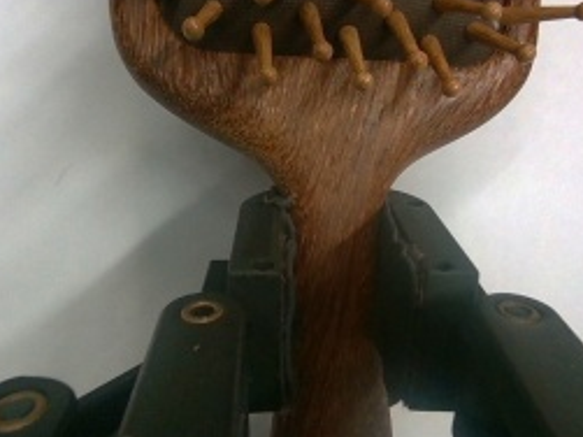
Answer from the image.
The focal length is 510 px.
(1) Tell me how far into the scene pixel (351, 266) sits, measured from the camera.
Solution: 90 millimeters
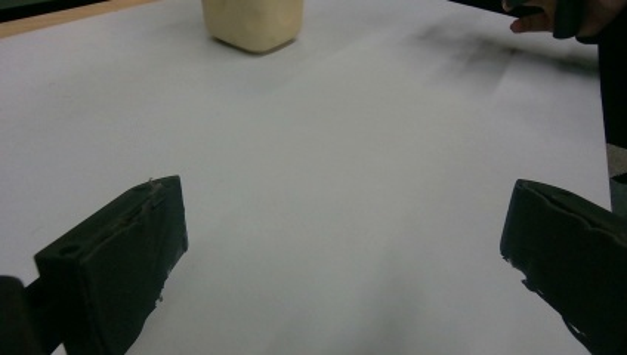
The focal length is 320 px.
(2) Tell me how far into the scene pixel (198, 14) sits, measured from the camera.
Solution: 386 millimeters
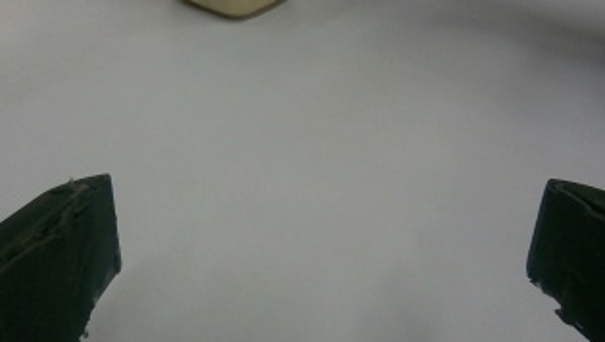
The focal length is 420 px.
(3) Tell me how far into the scene pixel (106, 20) sits, measured from the camera.
Solution: 309 millimeters
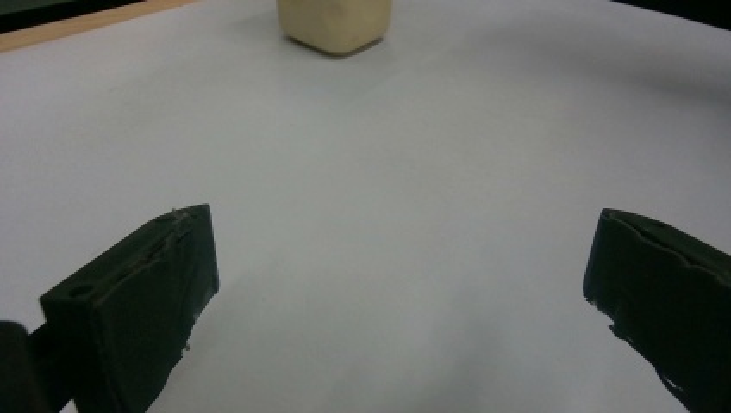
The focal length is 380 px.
(4) Tell me how far into the scene pixel (535, 219) sits, measured from the camera.
Solution: 203 millimeters
